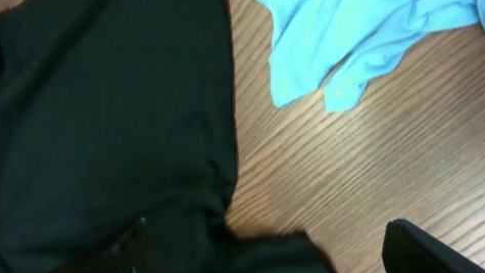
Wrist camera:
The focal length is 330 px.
Q: With 6 inches more along my pointing direction, would I still be short of the black fabric at 101,125? Reply YES or NO.
A: YES
Q: Measure the sideways offset of the black fabric at 101,125 from the jaws. I need it in inches.
A: left by 8.7 inches
